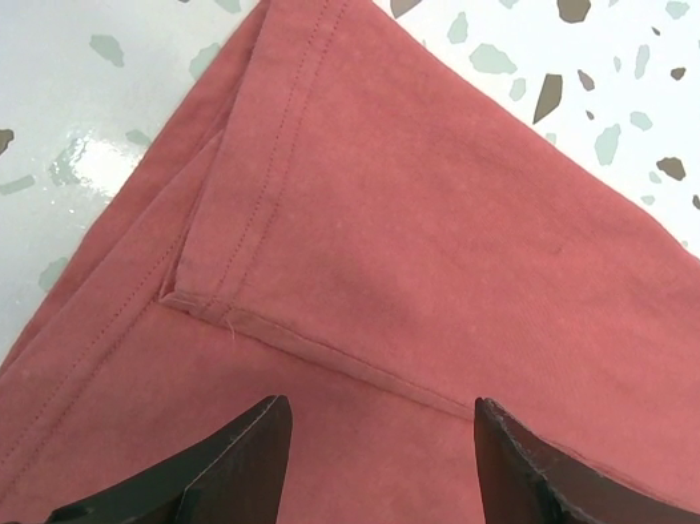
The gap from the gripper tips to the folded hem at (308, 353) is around 6 centimeters.
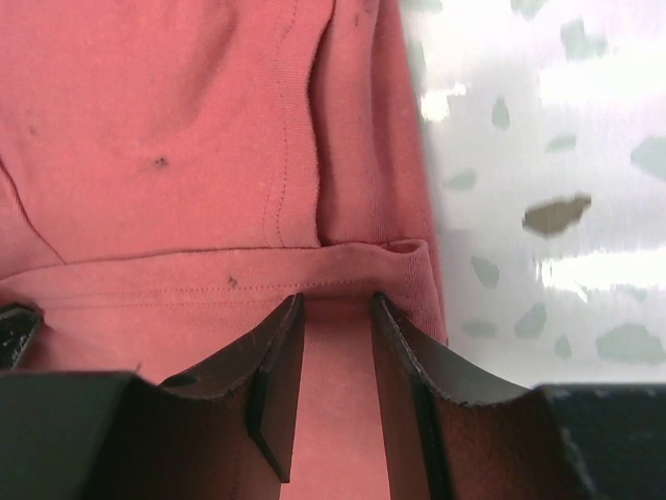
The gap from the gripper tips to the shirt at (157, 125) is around 10 centimeters.
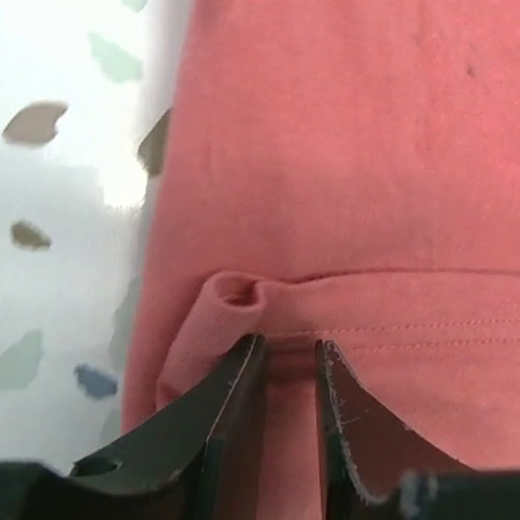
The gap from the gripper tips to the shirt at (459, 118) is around 9 centimeters.
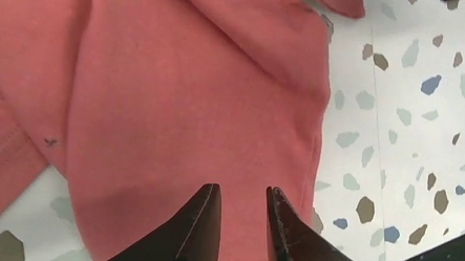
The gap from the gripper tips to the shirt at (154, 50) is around 9 centimeters.
